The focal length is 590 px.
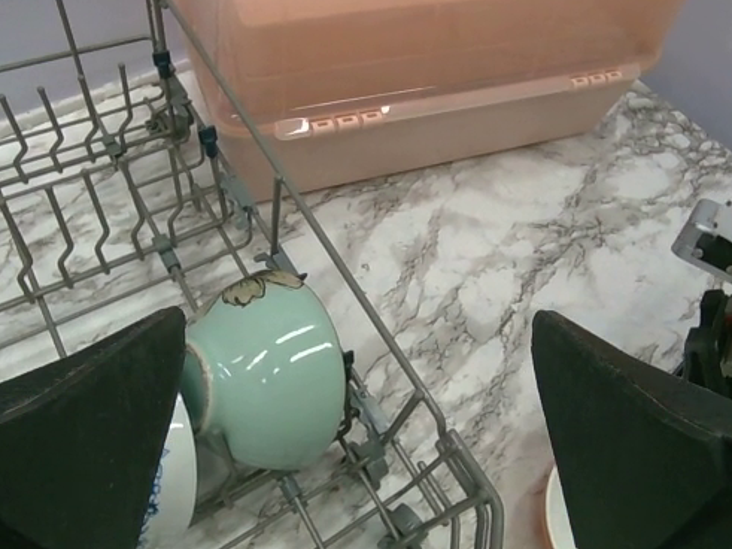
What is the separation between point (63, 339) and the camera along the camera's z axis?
1.423ft

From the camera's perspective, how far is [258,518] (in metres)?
0.391

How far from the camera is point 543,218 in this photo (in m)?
0.564

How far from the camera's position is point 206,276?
0.477 meters

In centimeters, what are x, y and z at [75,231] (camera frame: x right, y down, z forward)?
(-23.7, -3.5, 48.0)

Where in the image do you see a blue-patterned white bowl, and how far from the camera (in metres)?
(167, 490), 0.287 metres

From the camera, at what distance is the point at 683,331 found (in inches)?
20.43

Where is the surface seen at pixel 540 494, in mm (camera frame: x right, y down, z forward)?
(127, 160, 427)

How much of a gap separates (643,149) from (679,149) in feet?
0.157

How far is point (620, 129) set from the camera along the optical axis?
652mm

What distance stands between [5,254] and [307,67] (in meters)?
0.280

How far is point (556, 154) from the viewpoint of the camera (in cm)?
61.3

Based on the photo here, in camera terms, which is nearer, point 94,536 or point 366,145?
point 94,536

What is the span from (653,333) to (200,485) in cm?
39.7

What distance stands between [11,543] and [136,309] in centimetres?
39.0

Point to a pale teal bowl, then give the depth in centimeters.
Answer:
(267, 385), 30.6 centimeters

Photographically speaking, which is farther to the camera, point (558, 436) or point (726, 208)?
point (726, 208)

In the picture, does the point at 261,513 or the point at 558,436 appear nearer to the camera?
the point at 558,436

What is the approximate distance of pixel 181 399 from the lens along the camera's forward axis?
0.298 m
